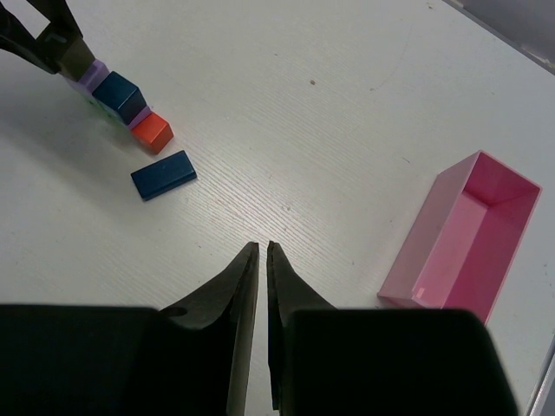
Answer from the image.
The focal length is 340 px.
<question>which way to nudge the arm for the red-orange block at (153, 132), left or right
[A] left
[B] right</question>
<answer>[A] left</answer>
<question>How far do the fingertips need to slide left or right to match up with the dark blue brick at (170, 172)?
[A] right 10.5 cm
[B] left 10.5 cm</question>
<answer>[B] left 10.5 cm</answer>
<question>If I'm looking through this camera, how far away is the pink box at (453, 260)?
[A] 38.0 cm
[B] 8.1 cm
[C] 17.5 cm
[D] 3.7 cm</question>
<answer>[A] 38.0 cm</answer>
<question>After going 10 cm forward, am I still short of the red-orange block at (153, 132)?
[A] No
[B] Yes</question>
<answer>[B] Yes</answer>
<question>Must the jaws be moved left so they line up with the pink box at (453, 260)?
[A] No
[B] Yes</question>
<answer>[A] No</answer>
